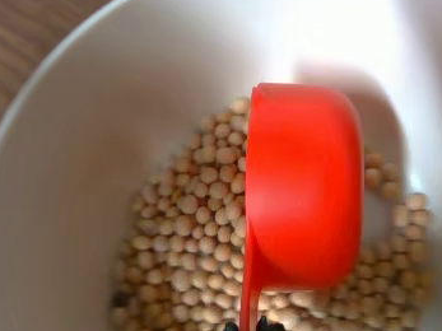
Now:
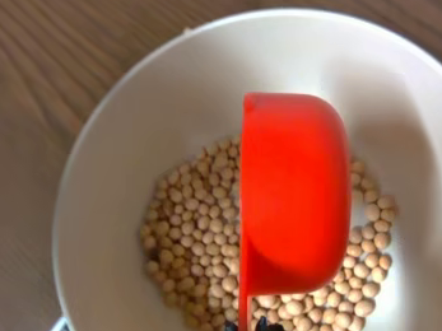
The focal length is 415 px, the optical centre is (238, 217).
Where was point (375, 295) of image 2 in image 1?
[417, 324]
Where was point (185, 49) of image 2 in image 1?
[133, 13]
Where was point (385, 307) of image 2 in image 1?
out of view
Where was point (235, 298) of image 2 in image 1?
out of view
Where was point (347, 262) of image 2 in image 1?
[377, 286]
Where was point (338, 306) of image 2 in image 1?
out of view
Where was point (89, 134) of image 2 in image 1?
[0, 155]
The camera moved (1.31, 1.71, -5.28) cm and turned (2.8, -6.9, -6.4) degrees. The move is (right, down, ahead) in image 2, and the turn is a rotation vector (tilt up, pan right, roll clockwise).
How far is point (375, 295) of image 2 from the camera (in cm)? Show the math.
Match in image 1: (417, 324)
Lens distortion: small
Without the rotation = (417, 324) rotated by (-2.8, 6.9, 6.4) degrees = (468, 377)
Parallax in x = 468 − 375 = 93 px
Pixels from centre = 468 − 238 = 230 px
Depth = (focal length × move right − pixels from centre × move ahead) ÷ parallax = (415 × 1.31 − 230 × (-5.28)) ÷ 93 = (543.65 − (-1214.4)) ÷ 93 = 1758.05 ÷ 93 = 18.9 cm
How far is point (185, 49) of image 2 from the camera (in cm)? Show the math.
Match in image 1: (133, 13)
Lens distortion: small
Without the rotation = (133, 13) rotated by (-2.8, 6.9, 6.4) degrees = (208, 34)
Parallax in x = 208 − 185 = 23 px
Pixels from centre = 208 − 238 = -30 px
Depth = (focal length × move right − pixels from centre × move ahead) ÷ parallax = (415 × 1.31 − (-30) × (-5.28)) ÷ 23 = (543.65 − 158.4) ÷ 23 = 385.25 ÷ 23 = 16.8 cm
